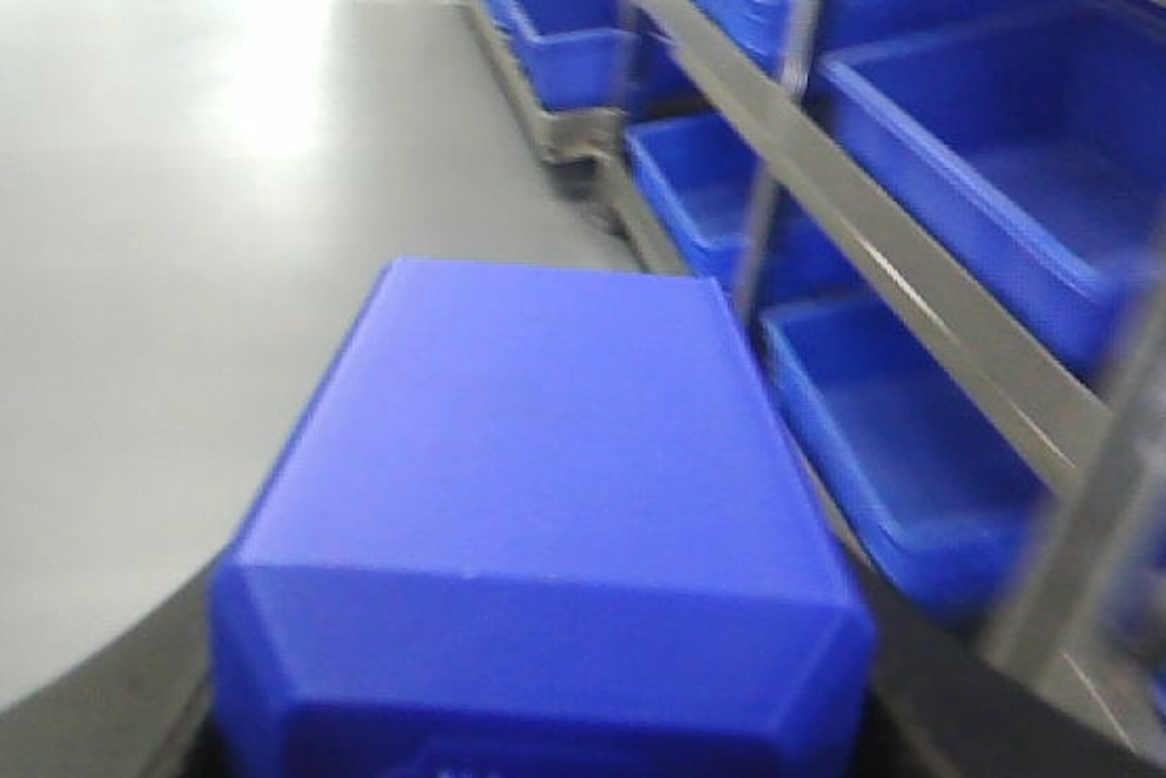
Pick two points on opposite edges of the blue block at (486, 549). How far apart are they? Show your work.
Real size ≈ 4.8 cm
Edge pixels: (227, 549), (835, 549)
Size in the image = 835 - 227 = 608 px
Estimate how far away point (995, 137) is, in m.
1.320
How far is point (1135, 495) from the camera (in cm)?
81.0
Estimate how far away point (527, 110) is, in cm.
228.0
